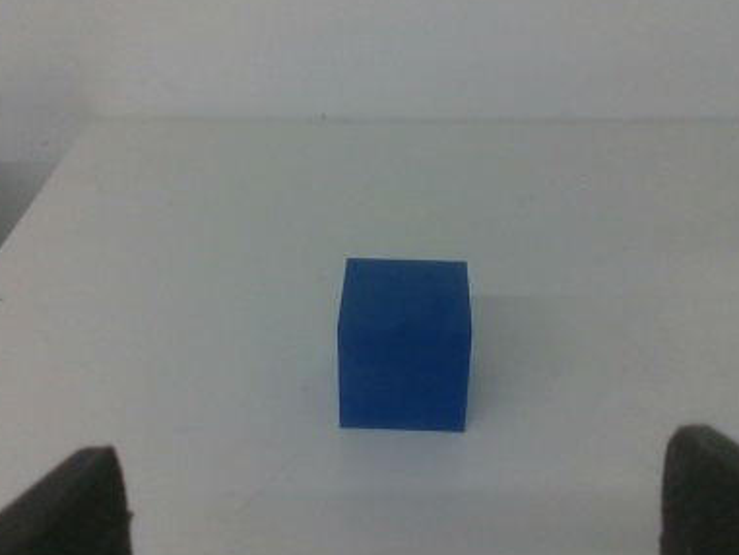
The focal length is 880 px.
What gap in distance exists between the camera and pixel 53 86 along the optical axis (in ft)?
2.05

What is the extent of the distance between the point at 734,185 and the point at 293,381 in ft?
1.02

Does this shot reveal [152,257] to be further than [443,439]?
Yes

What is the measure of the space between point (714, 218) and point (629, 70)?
0.506ft

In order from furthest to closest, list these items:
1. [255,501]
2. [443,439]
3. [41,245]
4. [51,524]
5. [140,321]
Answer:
[41,245]
[140,321]
[443,439]
[255,501]
[51,524]

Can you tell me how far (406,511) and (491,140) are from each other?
340 millimetres

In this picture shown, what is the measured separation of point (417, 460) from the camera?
340 millimetres

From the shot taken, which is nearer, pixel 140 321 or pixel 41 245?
pixel 140 321

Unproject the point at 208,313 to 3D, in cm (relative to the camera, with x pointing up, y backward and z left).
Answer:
(-1.7, -42.7, 7.8)

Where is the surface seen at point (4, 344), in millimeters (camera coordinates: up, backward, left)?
(-31, -408, 167)

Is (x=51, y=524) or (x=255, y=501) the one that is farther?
(x=255, y=501)

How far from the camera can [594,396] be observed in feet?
1.21

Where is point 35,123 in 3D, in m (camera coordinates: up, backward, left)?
(0.111, -0.639, 0.240)

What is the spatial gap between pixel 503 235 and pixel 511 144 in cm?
12.7

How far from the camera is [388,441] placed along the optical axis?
0.35 m

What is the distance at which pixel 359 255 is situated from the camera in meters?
0.47

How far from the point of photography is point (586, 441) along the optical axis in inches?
13.64

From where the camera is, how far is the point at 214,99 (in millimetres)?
626

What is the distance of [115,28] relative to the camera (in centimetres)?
60.2

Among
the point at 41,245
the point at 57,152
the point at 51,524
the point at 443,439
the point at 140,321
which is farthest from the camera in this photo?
the point at 57,152

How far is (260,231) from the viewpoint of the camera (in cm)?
49.4

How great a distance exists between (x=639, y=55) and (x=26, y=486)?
0.47 m

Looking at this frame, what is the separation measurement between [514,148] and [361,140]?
0.341ft
